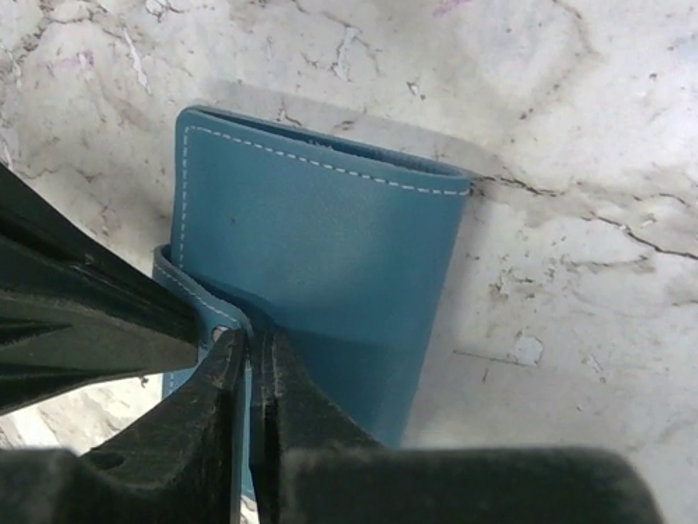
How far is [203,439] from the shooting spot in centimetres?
8.1

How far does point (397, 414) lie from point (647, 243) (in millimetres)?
66

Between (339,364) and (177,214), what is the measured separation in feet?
0.19

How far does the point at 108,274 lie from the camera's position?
136 mm

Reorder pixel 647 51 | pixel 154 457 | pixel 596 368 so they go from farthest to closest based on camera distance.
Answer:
pixel 596 368
pixel 647 51
pixel 154 457

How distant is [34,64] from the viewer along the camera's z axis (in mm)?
187

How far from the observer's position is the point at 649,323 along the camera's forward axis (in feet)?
0.42

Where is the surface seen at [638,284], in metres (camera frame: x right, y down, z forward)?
(0.058, 0.005, 0.128)

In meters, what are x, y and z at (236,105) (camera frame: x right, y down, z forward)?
(-0.030, -0.041, 0.158)

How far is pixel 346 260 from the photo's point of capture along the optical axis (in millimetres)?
138

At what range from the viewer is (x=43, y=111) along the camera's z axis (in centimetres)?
19.1

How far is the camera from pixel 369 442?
8.1 centimetres

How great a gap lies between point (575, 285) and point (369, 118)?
0.06m

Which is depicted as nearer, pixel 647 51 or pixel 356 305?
pixel 647 51

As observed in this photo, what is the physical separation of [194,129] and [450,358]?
85 millimetres

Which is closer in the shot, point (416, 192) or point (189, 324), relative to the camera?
point (416, 192)

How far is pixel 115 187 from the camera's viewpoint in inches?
7.32

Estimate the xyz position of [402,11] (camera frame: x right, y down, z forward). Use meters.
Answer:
(0.011, -0.054, 0.132)

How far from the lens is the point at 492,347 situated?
14.6 cm

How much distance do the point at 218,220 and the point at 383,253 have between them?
0.149 ft

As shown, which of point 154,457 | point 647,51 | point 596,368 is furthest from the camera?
point 596,368

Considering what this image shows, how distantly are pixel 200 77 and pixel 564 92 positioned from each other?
0.09 meters

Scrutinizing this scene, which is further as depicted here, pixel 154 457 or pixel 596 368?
pixel 596 368
